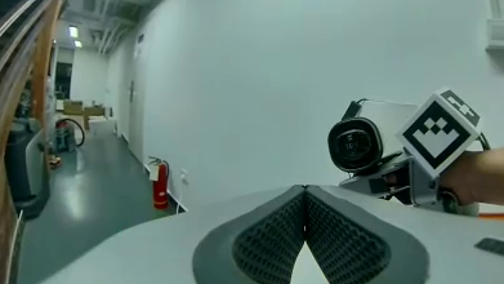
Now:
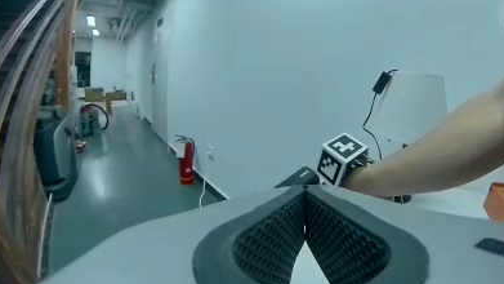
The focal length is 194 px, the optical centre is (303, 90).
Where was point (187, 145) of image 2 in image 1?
[161, 167]
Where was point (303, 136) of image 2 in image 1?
[277, 162]
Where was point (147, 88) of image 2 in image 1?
[125, 105]
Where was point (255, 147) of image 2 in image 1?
[229, 173]
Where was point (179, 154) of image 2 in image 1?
[153, 176]
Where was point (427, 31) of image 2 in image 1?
[402, 55]
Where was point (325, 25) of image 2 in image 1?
[299, 48]
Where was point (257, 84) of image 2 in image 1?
[231, 107]
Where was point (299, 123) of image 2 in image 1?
[273, 149]
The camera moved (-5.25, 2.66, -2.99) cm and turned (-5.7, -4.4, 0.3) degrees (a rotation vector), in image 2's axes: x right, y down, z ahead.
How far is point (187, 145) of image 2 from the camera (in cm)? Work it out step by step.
Match in image 1: (161, 167)
Lens distortion: too large to triangulate
Depth ≈ 165.8 cm
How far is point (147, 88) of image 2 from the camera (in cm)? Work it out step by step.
Match in image 1: (125, 105)
Lens distortion: too large to triangulate
Depth ≈ 285.6 cm
